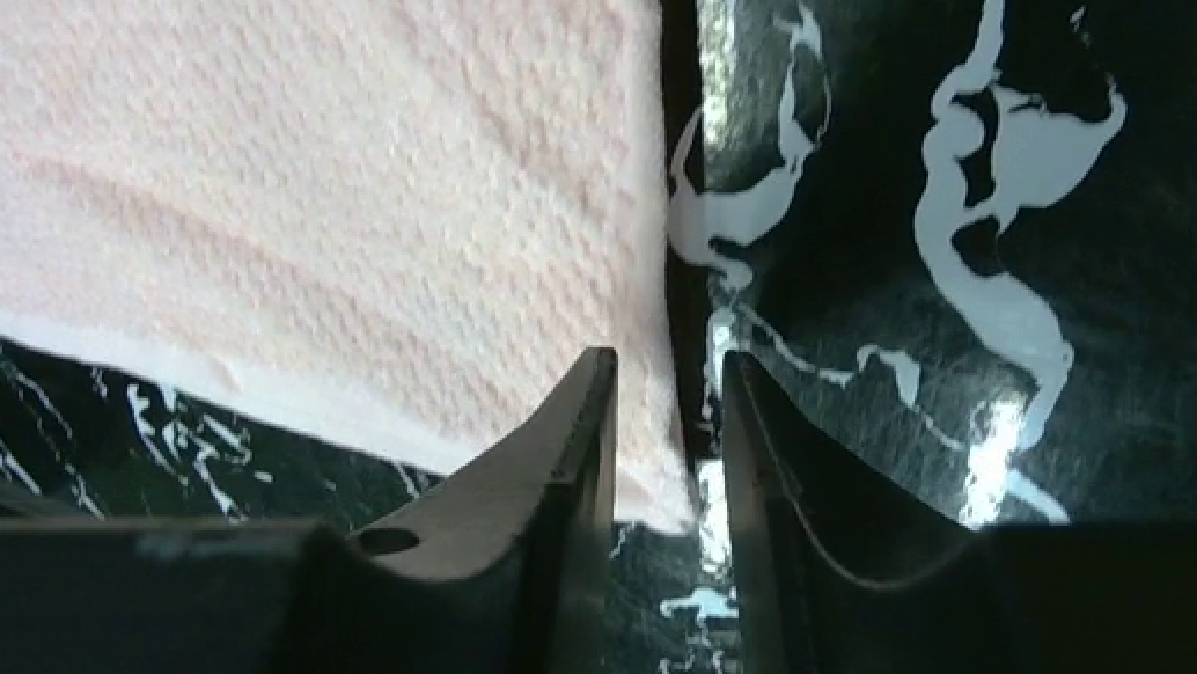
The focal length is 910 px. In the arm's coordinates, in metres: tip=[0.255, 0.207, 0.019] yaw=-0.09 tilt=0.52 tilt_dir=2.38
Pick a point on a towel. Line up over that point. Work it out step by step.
Towel: pixel (295, 121)
Spot straight below the gripper: (696, 330)
Gap right in the image: about -0.077 m
Gap up in the image: about 0.029 m
Image right, in the arm's axes = (cos(yaw), sin(yaw)) = (cos(-0.09), sin(-0.09)) = (0.996, -0.090)
Image up, in the arm's axes = (-sin(yaw), cos(yaw)) = (0.090, 0.996)
Move = gap right * image right + gap up * image up = -0.077 * (0.996, -0.090) + 0.029 * (0.090, 0.996) = (-0.074, 0.036) m
Target = tip + move = (0.255, 0.207) + (-0.074, 0.036) = (0.181, 0.243) m
Length of the move = sqrt((-0.074)^2 + 0.036^2) = 0.082 m
Already lined up (within 0.02 m)? 0.082 >= 0.02, so no
